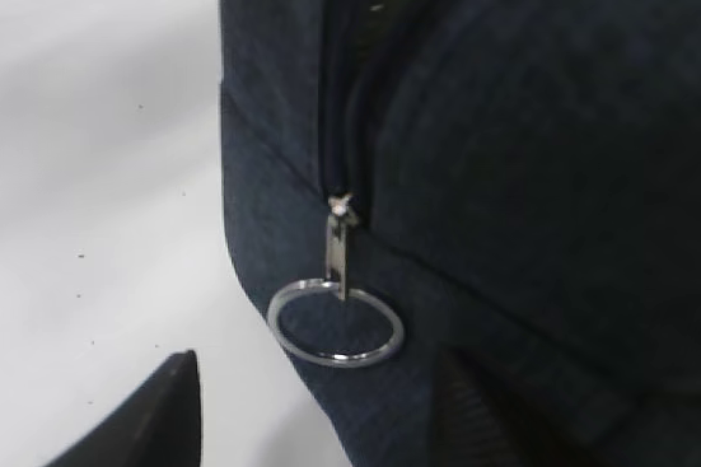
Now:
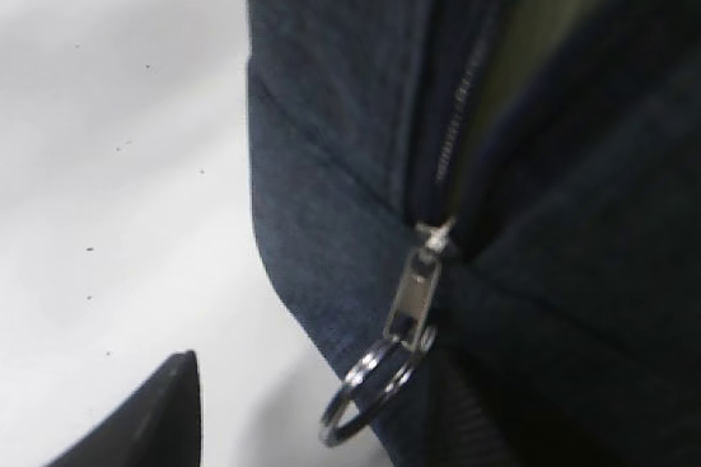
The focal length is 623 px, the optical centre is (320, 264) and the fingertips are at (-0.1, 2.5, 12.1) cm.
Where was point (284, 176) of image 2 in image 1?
[243, 172]
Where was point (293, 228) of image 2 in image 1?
[250, 221]
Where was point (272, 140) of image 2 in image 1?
[236, 143]
